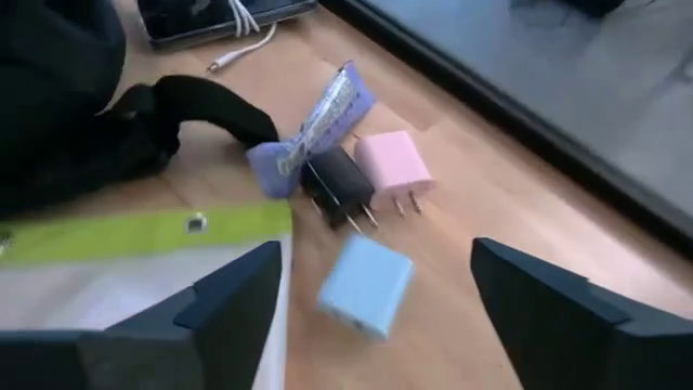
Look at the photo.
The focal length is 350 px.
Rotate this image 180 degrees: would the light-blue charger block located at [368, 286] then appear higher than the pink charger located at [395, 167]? Yes
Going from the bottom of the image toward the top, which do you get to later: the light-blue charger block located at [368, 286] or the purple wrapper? The purple wrapper
